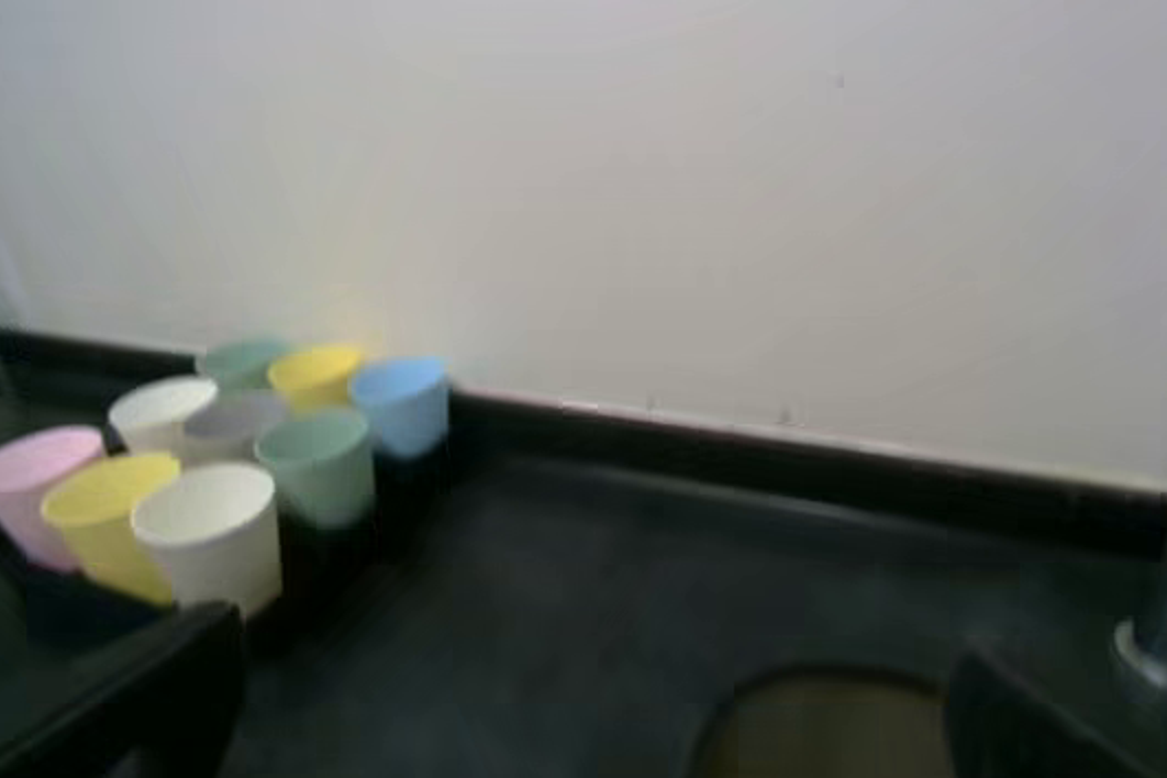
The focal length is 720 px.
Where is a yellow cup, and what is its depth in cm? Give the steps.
Position in the image: (86, 506)
Edge pixels: (104, 584), (112, 459)
Apparent span = sqrt((112 - 104)^2 + (584 - 459)^2) = 125 px
Real span ≈ 8.2 cm
Depth = focal length * real span / apparent span = 720 * 8.2 / 125 = 47.2 cm
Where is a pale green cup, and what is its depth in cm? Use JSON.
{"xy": [313, 484], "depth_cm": 46.3}
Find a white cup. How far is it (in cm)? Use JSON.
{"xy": [205, 519], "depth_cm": 43.8}
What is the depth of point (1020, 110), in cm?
38.5
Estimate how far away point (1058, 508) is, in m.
0.451
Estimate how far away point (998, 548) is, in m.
0.465
